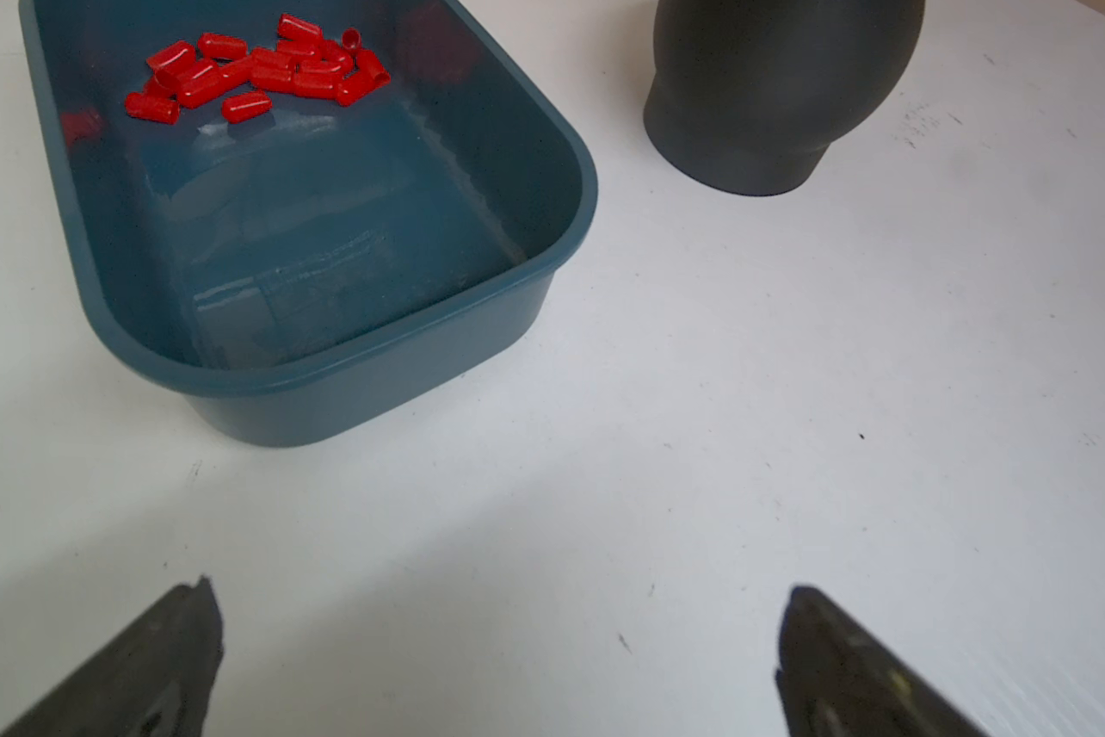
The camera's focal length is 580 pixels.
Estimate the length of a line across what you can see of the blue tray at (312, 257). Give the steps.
Physical size ~ 16.5 cm
Opposite edges: (63, 224), (556, 110)
Size in the image = sqrt((556 - 63)**2 + (224 - 110)**2) = 506 px
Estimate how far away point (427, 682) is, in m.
0.168
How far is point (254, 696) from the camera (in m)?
0.163
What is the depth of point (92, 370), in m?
0.213
